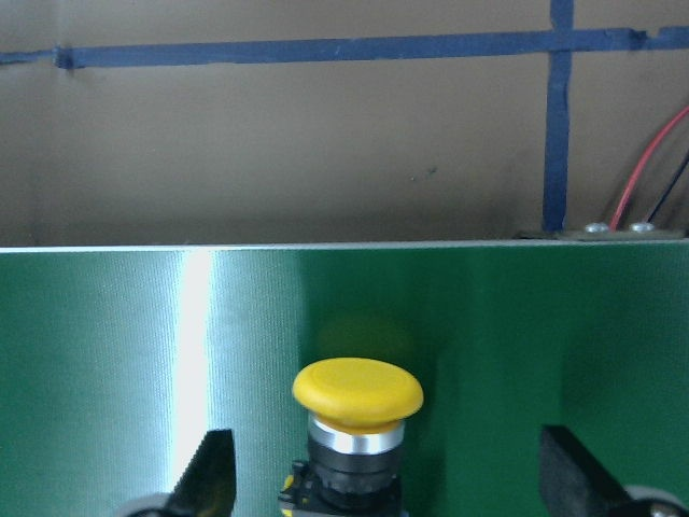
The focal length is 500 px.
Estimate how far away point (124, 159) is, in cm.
25.0
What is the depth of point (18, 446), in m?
0.189
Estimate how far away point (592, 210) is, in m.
0.227
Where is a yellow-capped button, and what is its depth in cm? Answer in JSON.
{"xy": [360, 395], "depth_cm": 15.1}
